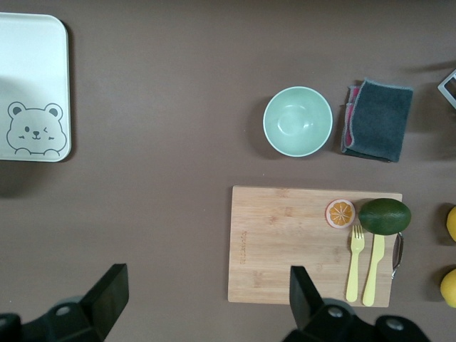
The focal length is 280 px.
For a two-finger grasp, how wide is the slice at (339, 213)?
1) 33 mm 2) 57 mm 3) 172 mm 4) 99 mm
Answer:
2)
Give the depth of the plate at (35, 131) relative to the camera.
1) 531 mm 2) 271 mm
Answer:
1)
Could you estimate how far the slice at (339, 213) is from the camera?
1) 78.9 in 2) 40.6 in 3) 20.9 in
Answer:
3)
